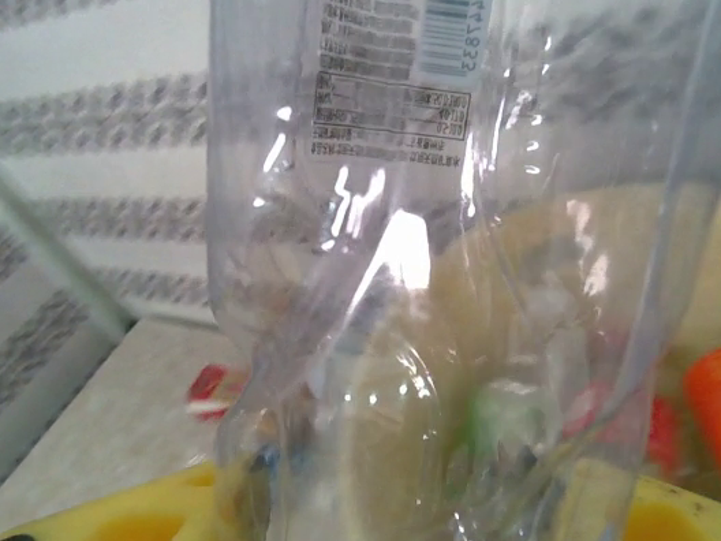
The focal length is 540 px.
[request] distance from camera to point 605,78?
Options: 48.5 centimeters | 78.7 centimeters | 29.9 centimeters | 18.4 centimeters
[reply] 29.9 centimeters
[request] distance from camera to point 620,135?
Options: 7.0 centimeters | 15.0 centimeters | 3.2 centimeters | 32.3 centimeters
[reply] 32.3 centimeters
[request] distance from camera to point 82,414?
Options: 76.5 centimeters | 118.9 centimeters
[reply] 76.5 centimeters
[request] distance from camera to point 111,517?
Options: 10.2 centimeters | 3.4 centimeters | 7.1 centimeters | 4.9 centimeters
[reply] 7.1 centimeters
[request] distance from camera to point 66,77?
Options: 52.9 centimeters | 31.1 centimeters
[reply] 52.9 centimeters
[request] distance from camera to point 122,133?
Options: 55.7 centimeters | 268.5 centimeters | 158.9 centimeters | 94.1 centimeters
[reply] 55.7 centimeters
